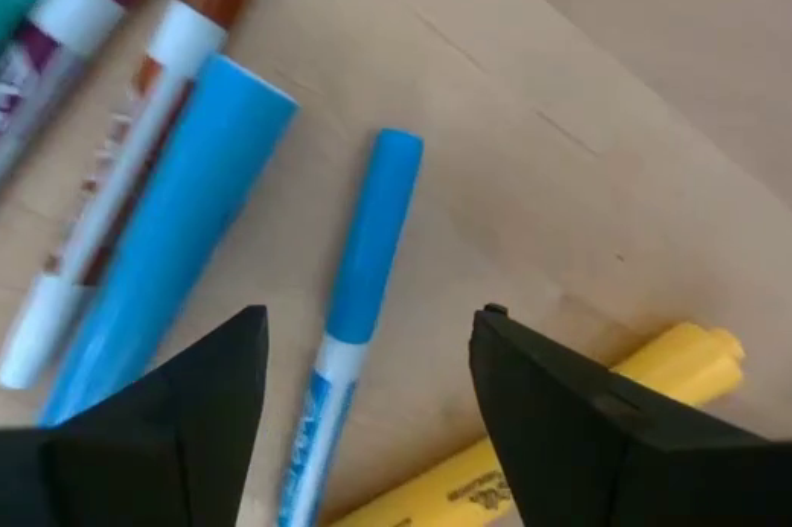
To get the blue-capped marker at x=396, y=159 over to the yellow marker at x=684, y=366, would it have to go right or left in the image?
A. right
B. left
A

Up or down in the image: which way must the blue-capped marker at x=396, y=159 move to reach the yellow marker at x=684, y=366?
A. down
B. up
A

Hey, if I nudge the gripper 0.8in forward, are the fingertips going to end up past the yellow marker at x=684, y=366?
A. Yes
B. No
A

